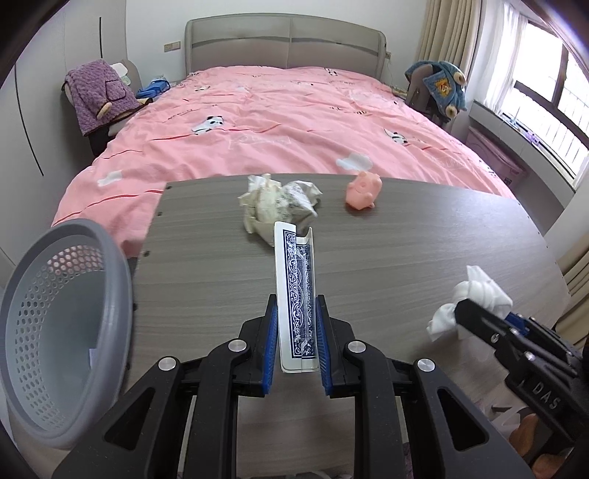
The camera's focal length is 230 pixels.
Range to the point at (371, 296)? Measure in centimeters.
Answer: Roughly 18.8 centimeters from the viewpoint.
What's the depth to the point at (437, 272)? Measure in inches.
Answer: I'd estimate 8.3 inches.
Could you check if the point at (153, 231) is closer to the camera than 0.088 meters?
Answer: no
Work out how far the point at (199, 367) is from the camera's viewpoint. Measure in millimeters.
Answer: Depth: 70 millimeters.
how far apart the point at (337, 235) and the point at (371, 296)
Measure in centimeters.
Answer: Best guess: 7.1 centimeters.
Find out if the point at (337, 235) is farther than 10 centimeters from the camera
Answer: yes
